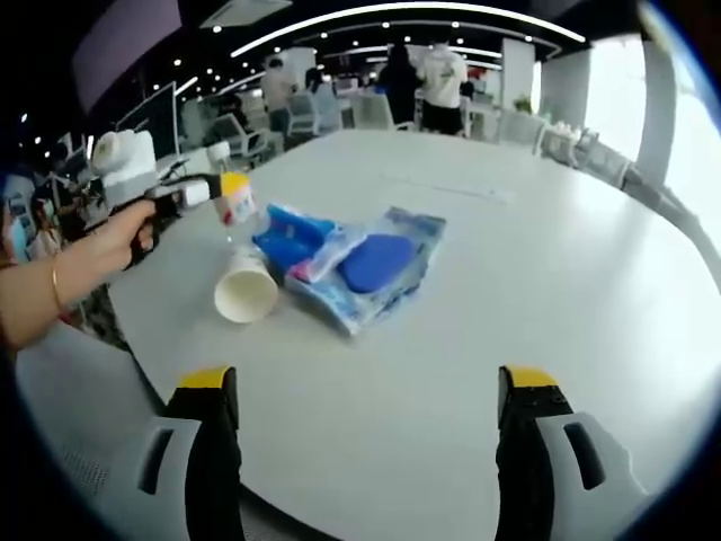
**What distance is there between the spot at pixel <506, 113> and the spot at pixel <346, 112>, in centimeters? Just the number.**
228.8

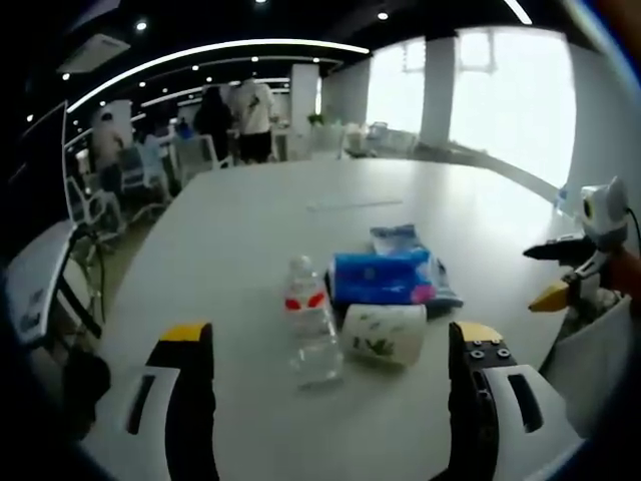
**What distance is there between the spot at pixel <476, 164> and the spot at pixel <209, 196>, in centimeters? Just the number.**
267.0

